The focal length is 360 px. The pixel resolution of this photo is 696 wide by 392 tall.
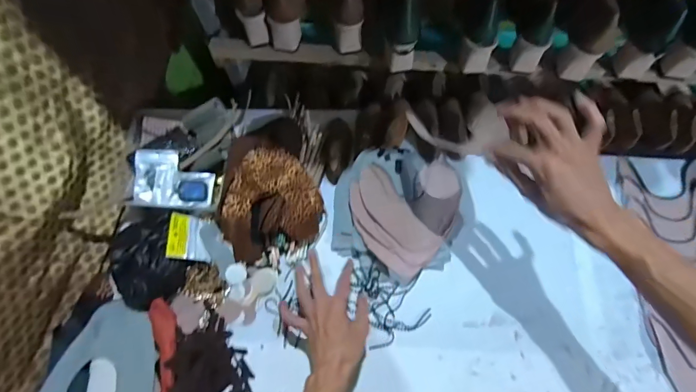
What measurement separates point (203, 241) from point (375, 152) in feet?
1.114

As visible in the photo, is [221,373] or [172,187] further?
[172,187]

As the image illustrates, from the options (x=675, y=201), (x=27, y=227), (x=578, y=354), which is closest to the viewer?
(x=27, y=227)

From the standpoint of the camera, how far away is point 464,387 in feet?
1.906

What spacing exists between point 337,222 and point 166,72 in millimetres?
593

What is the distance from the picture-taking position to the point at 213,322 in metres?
0.606

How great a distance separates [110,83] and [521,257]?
822 mm

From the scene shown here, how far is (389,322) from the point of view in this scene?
24.15 inches

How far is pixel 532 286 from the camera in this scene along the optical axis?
0.631 meters

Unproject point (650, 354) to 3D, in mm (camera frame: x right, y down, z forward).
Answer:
(491, 257, 586)

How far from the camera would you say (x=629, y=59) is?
25.34 inches

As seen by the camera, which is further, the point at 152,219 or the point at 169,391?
the point at 152,219

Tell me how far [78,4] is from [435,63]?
620mm

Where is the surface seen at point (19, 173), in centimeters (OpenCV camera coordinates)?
(-46.1, -3.1, 50.7)

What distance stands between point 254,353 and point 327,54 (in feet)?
1.821

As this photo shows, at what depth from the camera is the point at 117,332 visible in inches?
23.55

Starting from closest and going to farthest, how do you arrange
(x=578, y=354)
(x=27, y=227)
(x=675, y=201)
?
(x=27, y=227) < (x=578, y=354) < (x=675, y=201)

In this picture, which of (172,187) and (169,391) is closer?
(169,391)

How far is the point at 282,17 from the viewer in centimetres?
60.9

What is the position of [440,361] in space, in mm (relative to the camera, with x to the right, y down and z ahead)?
(153, 274, 597)

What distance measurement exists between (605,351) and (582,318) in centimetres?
6.0

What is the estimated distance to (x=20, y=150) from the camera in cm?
50.5

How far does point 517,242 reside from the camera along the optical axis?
0.653 meters
